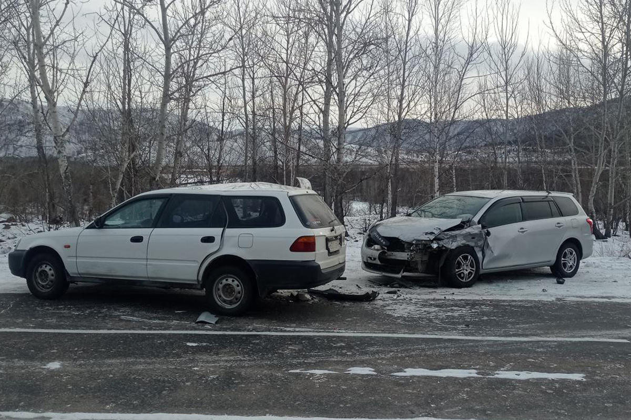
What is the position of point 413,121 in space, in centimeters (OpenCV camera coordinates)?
(408, -370, 2197)

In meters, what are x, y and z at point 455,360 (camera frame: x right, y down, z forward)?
(1.40, 1.51, 5.26)

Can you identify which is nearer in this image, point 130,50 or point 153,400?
point 153,400

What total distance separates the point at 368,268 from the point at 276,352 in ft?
12.9

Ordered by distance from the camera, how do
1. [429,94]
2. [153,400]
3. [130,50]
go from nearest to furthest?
[153,400]
[130,50]
[429,94]

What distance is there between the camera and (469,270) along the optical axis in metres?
8.92

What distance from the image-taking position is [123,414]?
3.93m

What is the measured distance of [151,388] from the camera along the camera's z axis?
4.45 meters

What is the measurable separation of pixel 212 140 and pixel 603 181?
73.9 feet

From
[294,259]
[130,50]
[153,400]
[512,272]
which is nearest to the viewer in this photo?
[153,400]

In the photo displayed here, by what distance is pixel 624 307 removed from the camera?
25.5 feet

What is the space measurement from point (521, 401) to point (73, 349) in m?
4.38

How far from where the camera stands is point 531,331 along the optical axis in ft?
21.1

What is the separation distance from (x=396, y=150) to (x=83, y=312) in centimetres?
1626

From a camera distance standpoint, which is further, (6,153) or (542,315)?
(6,153)

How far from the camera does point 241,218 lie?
6.86m

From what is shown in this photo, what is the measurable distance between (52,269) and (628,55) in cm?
2068

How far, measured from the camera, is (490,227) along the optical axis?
30.1ft

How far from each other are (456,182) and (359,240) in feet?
60.6

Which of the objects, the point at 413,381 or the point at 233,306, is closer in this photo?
the point at 413,381

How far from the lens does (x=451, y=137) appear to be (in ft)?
74.4

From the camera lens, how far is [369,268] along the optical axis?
9172mm

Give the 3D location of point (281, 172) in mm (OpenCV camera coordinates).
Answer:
(-1707, -1893, 26453)
